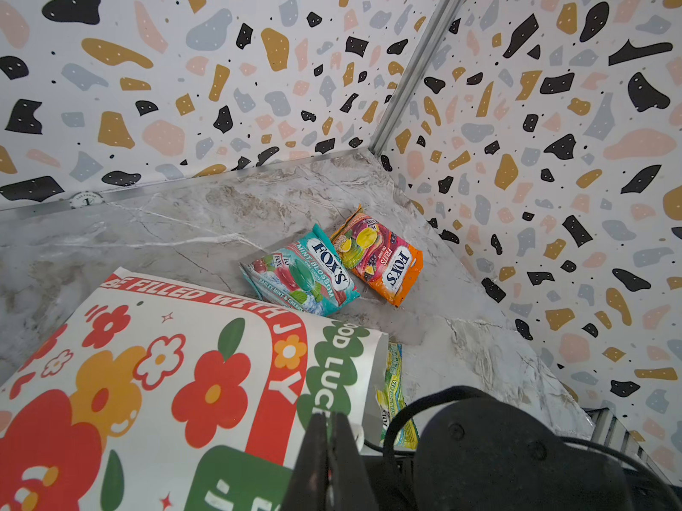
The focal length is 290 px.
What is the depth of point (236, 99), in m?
0.454
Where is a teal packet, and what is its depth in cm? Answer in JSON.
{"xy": [299, 277], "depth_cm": 41.8}
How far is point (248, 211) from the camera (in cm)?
49.3
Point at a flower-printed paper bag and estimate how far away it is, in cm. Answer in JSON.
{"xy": [154, 410], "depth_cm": 16.8}
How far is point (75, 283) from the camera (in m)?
0.347
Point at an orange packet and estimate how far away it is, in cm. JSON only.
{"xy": [379, 256], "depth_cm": 49.9}
